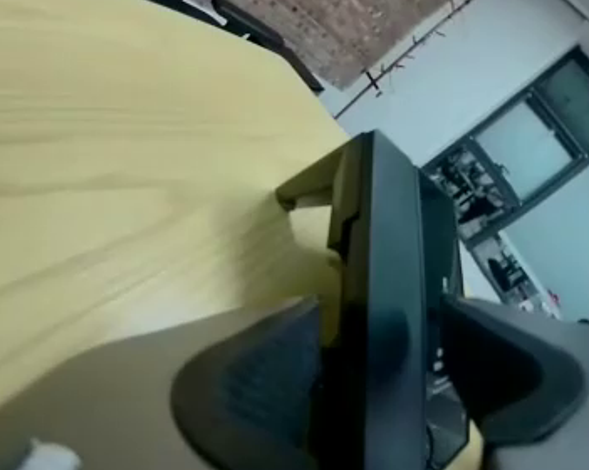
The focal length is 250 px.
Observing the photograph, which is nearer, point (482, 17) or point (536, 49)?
point (536, 49)

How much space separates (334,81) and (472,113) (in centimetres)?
123.3

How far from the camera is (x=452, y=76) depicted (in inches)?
60.31

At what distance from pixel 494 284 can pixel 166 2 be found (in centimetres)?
272.0

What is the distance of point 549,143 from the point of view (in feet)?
4.189

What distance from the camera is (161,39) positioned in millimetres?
173

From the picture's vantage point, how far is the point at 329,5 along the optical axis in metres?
1.205

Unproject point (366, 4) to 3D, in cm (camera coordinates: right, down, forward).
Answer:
(38.9, -156.2, 124.7)

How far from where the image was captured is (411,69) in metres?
1.740

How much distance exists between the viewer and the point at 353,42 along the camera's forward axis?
1.576m

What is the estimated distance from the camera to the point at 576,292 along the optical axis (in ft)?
4.330

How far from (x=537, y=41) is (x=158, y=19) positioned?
96.88 inches

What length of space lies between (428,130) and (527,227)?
1.213 meters

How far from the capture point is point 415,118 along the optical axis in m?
1.836

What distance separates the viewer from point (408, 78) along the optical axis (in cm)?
177.8

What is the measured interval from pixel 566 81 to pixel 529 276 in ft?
5.789

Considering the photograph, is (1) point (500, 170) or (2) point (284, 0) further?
(1) point (500, 170)

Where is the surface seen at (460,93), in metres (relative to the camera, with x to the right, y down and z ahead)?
(1.293, -1.134, 1.528)

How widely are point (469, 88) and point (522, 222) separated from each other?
4.077ft

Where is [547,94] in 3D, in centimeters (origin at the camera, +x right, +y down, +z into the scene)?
(201.5, -110.0, 117.9)

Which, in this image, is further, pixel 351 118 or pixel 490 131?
pixel 351 118
